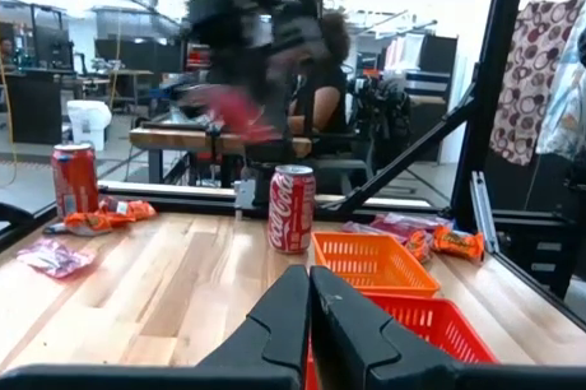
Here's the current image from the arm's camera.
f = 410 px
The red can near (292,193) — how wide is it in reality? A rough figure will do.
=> 63mm
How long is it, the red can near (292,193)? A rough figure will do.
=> 127mm
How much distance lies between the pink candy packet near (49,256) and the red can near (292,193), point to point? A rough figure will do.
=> 341mm
